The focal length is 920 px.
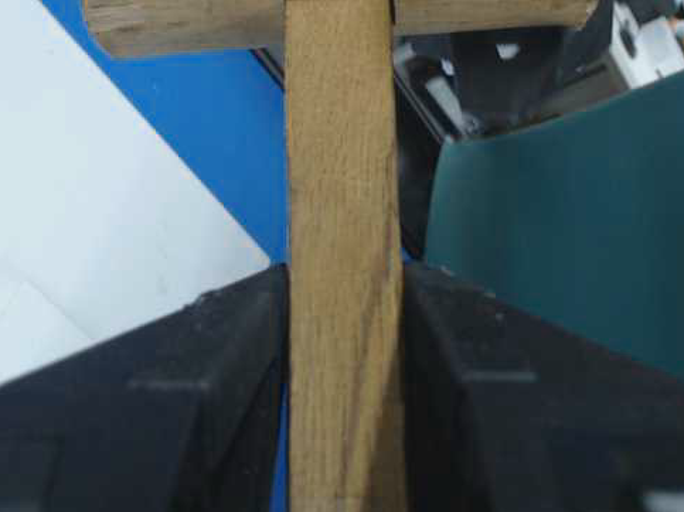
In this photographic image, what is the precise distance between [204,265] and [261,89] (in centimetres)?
17.5

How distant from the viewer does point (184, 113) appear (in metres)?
0.524

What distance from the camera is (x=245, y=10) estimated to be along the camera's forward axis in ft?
0.511

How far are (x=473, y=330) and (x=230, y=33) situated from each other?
0.263 feet

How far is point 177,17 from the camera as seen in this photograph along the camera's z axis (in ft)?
0.513

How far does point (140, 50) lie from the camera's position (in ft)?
0.527

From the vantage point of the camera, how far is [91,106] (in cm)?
45.5

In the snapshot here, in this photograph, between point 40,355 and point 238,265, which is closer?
point 40,355

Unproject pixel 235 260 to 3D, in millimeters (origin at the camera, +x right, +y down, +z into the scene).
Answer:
(-58, 3, 507)

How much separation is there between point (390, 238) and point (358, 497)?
0.038 m

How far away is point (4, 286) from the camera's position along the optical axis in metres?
0.367

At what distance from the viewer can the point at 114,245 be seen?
430mm

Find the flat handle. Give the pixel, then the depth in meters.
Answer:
(343,139), 0.145 meters

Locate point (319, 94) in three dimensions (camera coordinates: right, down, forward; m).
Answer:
(-0.004, -0.026, 0.148)

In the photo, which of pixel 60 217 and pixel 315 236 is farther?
pixel 60 217

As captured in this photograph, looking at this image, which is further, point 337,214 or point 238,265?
point 238,265

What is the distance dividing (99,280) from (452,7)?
291 mm

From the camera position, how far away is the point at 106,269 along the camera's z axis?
0.420m
